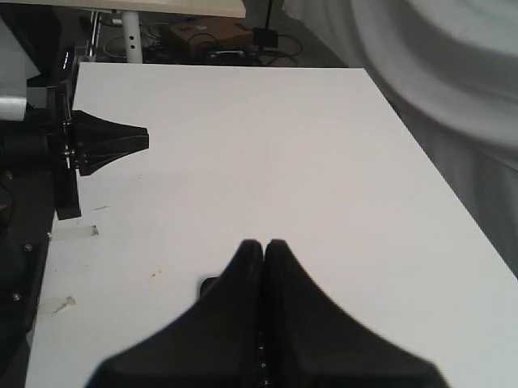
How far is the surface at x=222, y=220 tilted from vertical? Approximately 90 deg.
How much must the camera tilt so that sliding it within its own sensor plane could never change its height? Approximately 44 deg.
